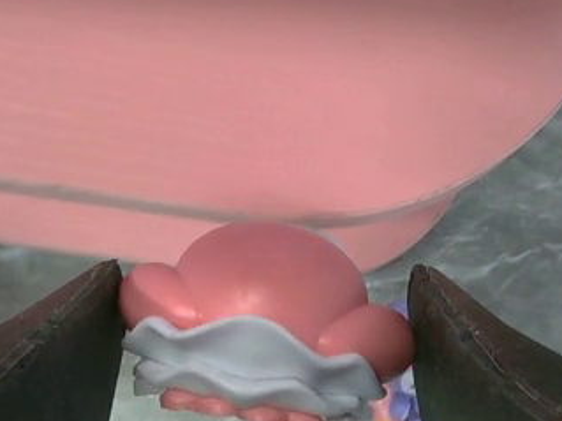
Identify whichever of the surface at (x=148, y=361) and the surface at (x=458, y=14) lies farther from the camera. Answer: The surface at (x=458, y=14).
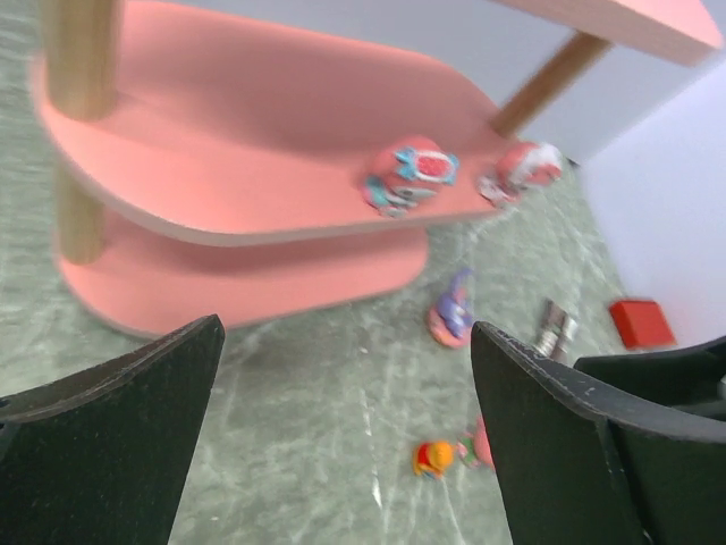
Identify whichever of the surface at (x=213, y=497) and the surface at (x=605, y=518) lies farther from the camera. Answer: The surface at (x=213, y=497).
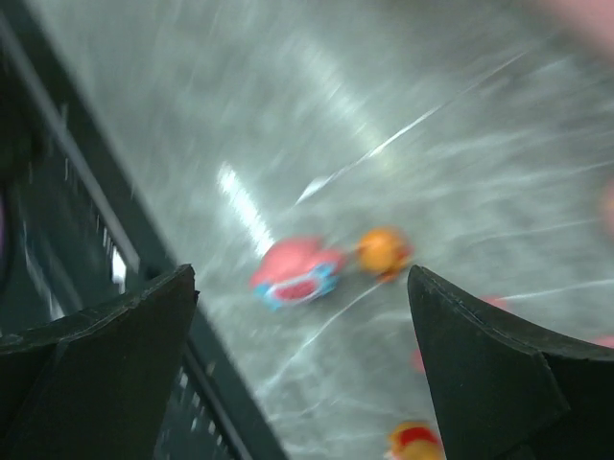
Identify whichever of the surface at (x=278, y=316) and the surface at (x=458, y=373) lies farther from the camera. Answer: The surface at (x=278, y=316).
